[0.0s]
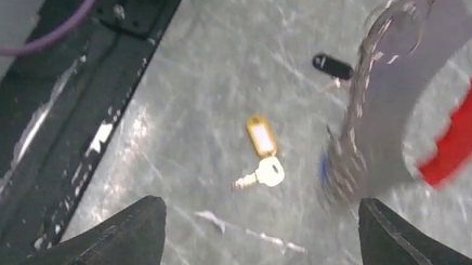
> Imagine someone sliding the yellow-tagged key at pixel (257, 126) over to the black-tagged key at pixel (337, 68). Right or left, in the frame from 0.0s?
Right
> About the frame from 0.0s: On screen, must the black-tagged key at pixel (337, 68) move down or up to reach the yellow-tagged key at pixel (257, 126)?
Down
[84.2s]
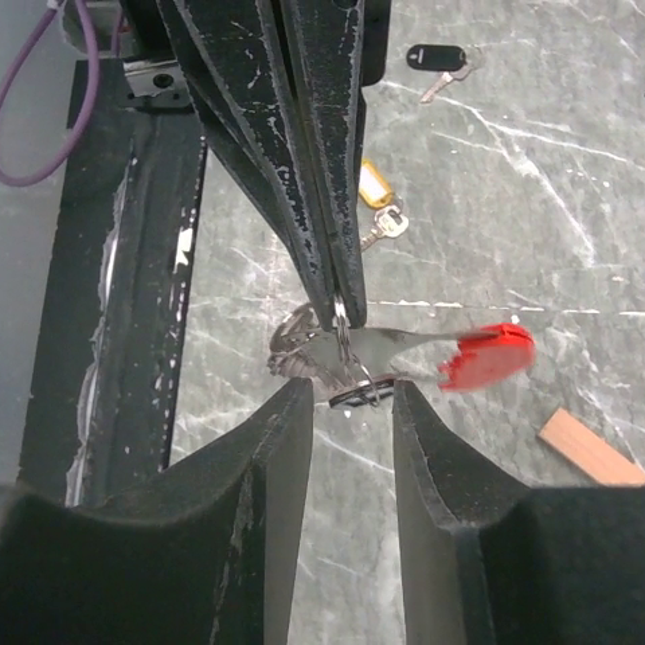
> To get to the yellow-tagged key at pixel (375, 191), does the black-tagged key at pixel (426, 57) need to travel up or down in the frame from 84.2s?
Down
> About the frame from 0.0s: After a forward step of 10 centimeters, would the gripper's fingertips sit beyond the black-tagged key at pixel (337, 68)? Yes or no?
No
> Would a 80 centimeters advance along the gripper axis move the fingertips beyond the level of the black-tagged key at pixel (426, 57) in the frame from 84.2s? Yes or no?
Yes
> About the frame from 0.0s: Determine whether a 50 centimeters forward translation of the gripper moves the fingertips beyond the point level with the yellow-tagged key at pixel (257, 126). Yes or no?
Yes
